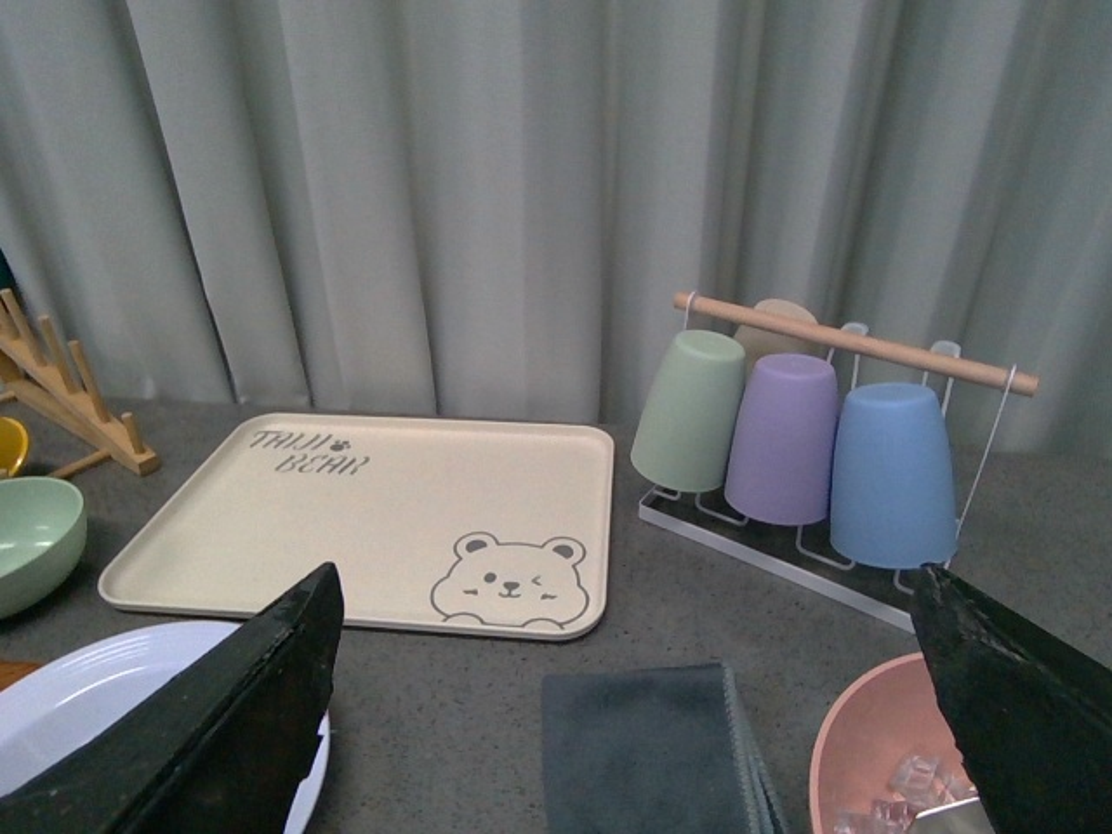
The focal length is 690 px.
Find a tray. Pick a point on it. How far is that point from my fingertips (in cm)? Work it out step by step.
Where the fingertips would meet: pixel (611, 581), depth: about 10.0 cm
Tray: pixel (457, 525), depth: about 58.0 cm
Forward = object depth - fingertip depth = 58.0 - 10.0 = 48.0 cm
Right of the fingertips: about -9.1 cm
Down from the fingertips: about 6.1 cm
Straight-line distance = sqrt(forward^2 + right^2 + down^2) = sqrt(48.0^2 + (-9.1)^2 + 6.1^2) = 49.2 cm
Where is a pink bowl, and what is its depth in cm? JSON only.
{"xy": [871, 711], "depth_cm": 33.3}
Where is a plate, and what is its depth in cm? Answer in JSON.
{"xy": [66, 702], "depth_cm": 40.4}
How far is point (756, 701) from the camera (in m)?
0.426
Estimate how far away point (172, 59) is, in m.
0.568
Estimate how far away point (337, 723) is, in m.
0.417
